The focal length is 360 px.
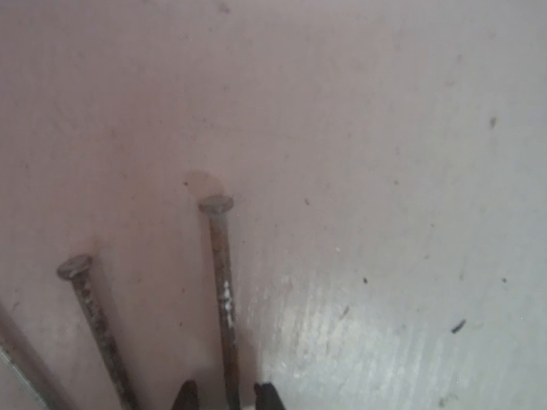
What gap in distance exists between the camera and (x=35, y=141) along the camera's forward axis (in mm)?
72

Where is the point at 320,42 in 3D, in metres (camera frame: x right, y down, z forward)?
(0.010, -0.034, 0.082)

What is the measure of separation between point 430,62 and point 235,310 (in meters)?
0.07

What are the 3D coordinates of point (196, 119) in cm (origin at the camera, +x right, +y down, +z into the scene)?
(-1.8, -1.8, 7.9)

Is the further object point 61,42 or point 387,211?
point 387,211

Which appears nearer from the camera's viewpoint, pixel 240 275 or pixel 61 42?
pixel 61 42

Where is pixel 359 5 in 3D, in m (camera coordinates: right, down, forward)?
(0.018, -0.042, 0.082)

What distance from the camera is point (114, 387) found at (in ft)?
0.29

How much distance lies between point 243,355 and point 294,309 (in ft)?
0.06

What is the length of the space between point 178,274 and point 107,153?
3.2 cm

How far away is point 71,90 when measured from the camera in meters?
0.07

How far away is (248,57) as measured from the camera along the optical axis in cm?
7.9

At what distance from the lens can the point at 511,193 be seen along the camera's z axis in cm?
10.3

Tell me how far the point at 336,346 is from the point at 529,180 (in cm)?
6.5

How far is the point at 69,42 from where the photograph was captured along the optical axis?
0.07 metres

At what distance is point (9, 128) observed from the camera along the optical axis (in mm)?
70

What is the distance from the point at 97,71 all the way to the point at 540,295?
13.1 centimetres

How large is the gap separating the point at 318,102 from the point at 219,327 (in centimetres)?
5.9

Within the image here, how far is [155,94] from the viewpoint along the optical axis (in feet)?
0.25

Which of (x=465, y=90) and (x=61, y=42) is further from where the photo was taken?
(x=465, y=90)

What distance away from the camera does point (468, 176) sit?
0.10m
